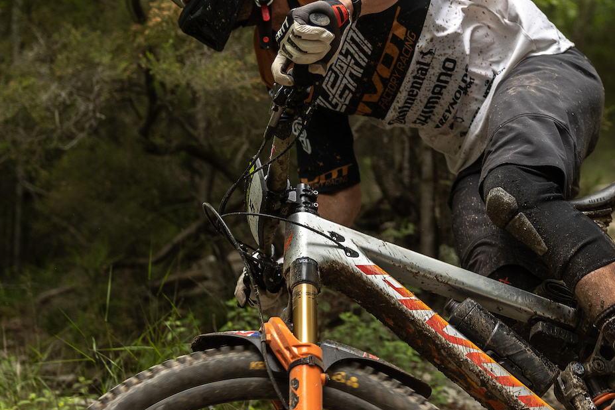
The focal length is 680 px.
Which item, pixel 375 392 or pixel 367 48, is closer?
pixel 375 392

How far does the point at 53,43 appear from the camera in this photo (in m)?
5.09

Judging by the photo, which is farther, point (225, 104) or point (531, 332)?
point (225, 104)

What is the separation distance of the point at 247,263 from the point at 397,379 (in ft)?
1.67

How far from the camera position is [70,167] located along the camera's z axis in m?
6.31

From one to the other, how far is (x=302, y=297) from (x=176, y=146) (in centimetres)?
371

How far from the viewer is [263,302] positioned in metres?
2.04

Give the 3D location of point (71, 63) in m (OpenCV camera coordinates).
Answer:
(-1.58, -0.95, 4.70)

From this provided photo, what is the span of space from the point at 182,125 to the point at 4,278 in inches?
146

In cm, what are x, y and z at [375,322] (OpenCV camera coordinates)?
(34, 58, 336)

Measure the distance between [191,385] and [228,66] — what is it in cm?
296

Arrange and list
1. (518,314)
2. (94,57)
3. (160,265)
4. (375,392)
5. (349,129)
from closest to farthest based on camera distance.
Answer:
(375,392) < (518,314) < (349,129) < (94,57) < (160,265)

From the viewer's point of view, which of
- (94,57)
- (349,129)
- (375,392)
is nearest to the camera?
(375,392)

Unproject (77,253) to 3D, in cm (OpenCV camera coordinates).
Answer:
(-201, 43, 608)

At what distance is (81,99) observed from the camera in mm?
4688

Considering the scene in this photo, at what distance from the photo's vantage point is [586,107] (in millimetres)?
2058

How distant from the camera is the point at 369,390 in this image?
1600 millimetres

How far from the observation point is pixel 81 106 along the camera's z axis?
4.57 metres

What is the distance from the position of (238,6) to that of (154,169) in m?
4.40

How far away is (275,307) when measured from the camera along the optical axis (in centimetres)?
208

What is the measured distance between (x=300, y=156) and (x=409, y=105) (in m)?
0.41

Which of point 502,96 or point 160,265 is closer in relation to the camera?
point 502,96

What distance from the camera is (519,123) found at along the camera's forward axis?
1.90 metres
